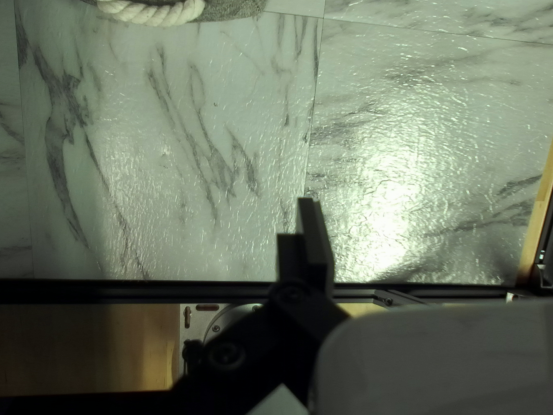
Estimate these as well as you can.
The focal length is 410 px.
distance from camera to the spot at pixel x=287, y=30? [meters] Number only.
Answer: 0.449
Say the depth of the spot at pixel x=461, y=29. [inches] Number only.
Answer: 18.9
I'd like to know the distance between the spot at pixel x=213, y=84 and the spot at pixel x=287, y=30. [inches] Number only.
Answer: 3.8
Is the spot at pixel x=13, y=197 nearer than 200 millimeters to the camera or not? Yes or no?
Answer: no
